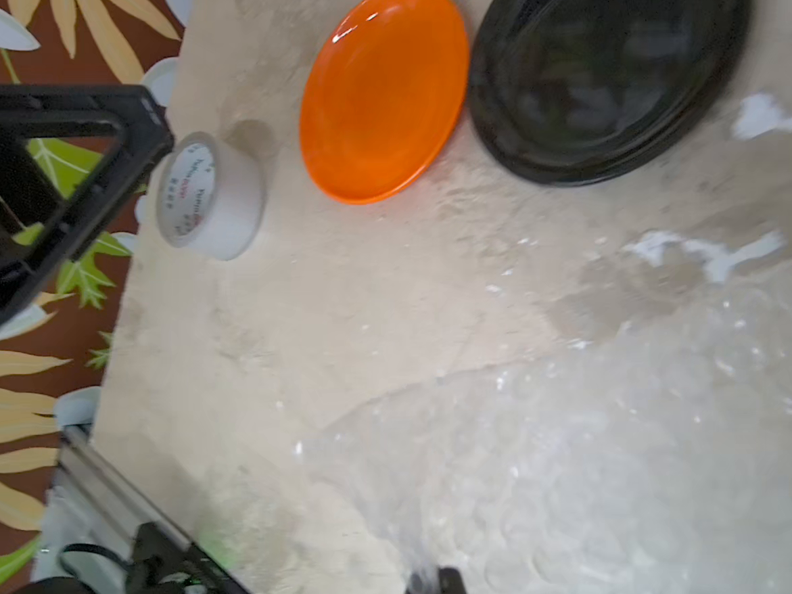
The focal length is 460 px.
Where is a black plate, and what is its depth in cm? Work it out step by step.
Location: (618, 17)
Opposite edges: (471, 59), (737, 59)
Size in the image = 737 − 471 = 266 px
Physical size ≈ 14.8 cm
Depth = focal length × physical size / size in the image = 460 × 14.8 / 266 = 25.6 cm
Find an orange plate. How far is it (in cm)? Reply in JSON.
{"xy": [388, 76], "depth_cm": 34.5}
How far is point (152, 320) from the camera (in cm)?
48.7
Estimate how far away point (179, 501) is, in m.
0.430
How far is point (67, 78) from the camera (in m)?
0.481
